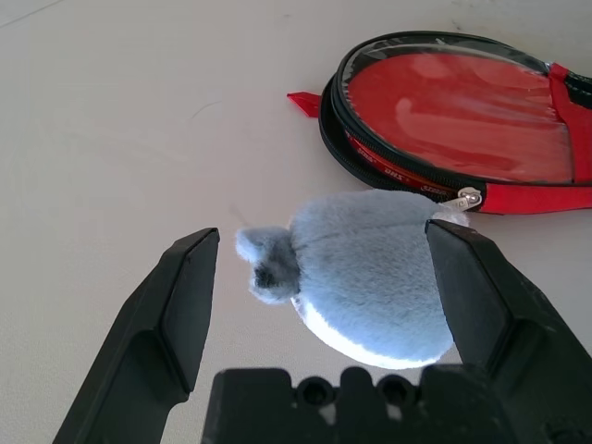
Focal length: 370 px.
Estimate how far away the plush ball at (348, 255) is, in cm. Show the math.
True span ≈ 6.9 cm
Opposite edges: (336, 349), (357, 192)
Span in pixels = √((357 − 336)² + (349 − 192)²) = 158 px
Distance = focal length × true span / span in pixels = 370 × 6.9 / 158 = 16.2 cm
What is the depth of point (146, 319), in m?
0.08
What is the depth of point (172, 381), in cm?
8.4
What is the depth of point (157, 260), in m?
0.21
